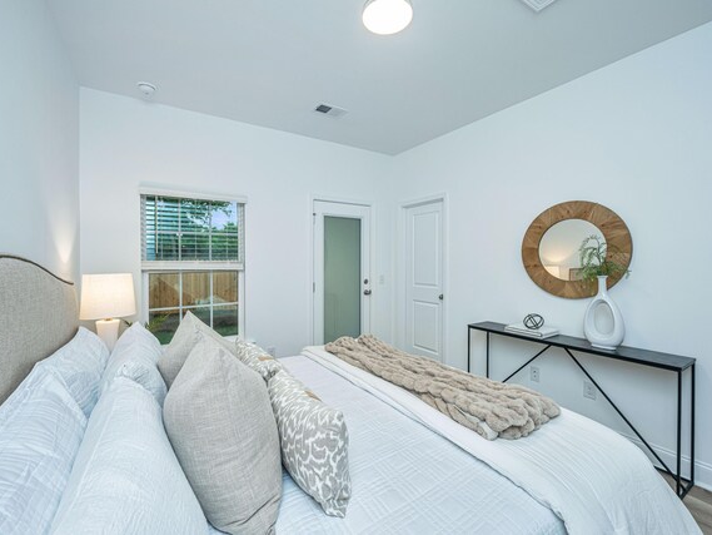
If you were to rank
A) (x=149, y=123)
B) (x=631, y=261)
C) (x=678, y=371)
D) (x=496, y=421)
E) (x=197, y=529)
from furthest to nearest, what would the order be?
(x=149, y=123) → (x=631, y=261) → (x=678, y=371) → (x=496, y=421) → (x=197, y=529)

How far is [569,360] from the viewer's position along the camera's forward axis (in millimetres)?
2544

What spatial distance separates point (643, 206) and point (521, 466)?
6.82ft

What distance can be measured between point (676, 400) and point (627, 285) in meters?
0.76

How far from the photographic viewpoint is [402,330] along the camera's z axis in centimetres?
408

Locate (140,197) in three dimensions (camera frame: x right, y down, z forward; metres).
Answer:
(-1.83, -0.59, 2.71)

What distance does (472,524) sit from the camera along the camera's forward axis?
89 centimetres

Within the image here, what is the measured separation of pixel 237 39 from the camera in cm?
200

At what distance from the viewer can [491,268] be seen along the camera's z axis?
3.10m

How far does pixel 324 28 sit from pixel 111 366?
2.05 m

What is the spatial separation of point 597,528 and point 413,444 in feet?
1.88

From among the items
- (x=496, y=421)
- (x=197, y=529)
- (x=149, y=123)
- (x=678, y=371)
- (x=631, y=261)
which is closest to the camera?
(x=197, y=529)

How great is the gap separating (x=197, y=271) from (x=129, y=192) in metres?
0.84

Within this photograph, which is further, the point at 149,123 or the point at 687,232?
the point at 149,123

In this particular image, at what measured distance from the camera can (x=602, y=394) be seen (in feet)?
7.57

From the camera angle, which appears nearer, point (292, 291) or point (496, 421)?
point (496, 421)

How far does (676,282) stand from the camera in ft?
6.74

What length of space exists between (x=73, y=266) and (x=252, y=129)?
1923mm

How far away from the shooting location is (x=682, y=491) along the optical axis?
188cm

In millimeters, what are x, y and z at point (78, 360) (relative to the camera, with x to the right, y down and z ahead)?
(-1003, 335, 1152)

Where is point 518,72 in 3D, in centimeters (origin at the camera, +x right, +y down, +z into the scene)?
(119, -143, 238)

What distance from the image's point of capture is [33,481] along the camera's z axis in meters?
0.57

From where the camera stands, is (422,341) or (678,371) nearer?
(678,371)
